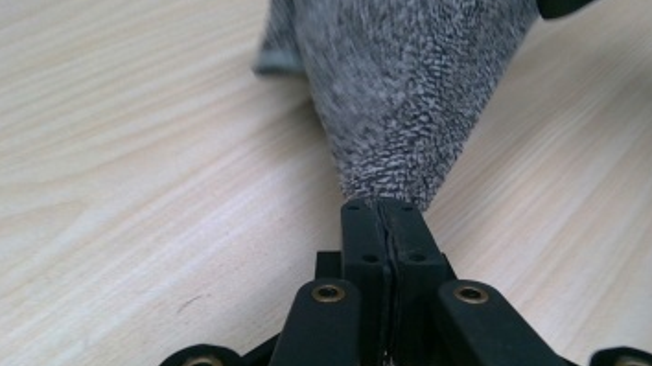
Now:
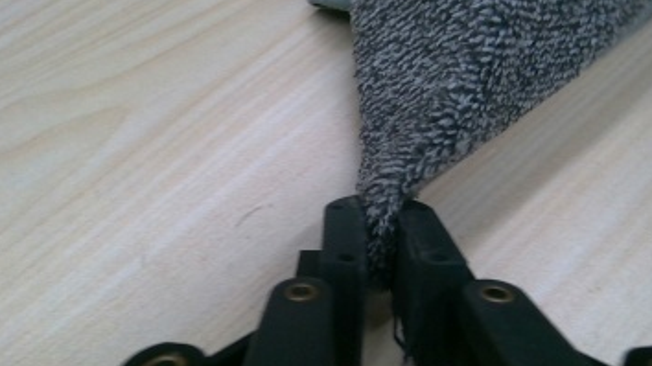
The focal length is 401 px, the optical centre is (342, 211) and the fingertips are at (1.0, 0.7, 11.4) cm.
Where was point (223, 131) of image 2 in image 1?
[172, 227]
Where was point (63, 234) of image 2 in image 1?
[9, 317]
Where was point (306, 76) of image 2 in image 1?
[248, 184]
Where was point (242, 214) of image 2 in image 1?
[183, 302]
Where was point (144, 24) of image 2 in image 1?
[110, 129]
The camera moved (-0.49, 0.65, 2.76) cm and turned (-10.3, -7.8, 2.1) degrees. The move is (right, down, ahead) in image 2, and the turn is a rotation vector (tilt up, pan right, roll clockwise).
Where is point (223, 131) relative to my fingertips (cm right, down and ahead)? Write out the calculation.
Match in image 1: (172, 227)
Lens distortion: small
Corrected for the turn = (172, 227) rotated by (10.3, 7.8, -2.1) degrees = (232, 160)
Shift in y = 160 - 131 = 29 px
Pixels from centre = 160 - 211 = -51 px
Depth = (focal length * move down - pixels from centre * move ahead) / shift = (401 * 0.65 - (-51) * 2.76) / 29 = (260.65 - (-140.76)) / 29 = 401.41 / 29 = 13.8 cm
Right of the camera = (x - centre x) * depth / focal length = (223 - 342) * 13.8 / 401 = -4.1 cm
Down from the camera = (y - centre y) * depth / focal length = (131 - 211) * 13.8 / 401 = -2.8 cm
From the fingertips = (right, down, depth) - fingertips = (-4.1, -2.8, 13.8) - (1.0, 0.7, 11.4) = (-5.1, -3.5, 2.4) cm
Between the fingers? no
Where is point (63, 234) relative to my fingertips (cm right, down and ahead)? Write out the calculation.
Match in image 1: (9, 317)
Lens distortion: small
Corrected for the turn = (9, 317) rotated by (10.3, 7.8, -2.1) degrees = (103, 246)
Shift in x = 103 - 63 = 40 px
Pixels from centre = 103 - 342 = -239 px
Depth = (focal length * move right - pixels from centre * move ahead) / shift = (401 * (-0.49) - (-239) * 2.76) / 40 = (-196.49 - (-659.64)) / 40 = 463.15 / 40 = 11.6 cm
Right of the camera = (x - centre x) * depth / focal length = (63 - 342) * 11.6 / 401 = -8.1 cm
Down from the camera = (y - centre y) * depth / focal length = (234 - 211) * 11.6 / 401 = 0.7 cm
From the fingertips = (right, down, depth) - fingertips = (-8.1, 0.7, 11.6) - (1.0, 0.7, 11.4) = (-9.1, 0.0, 0.2) cm
Between the fingers? no
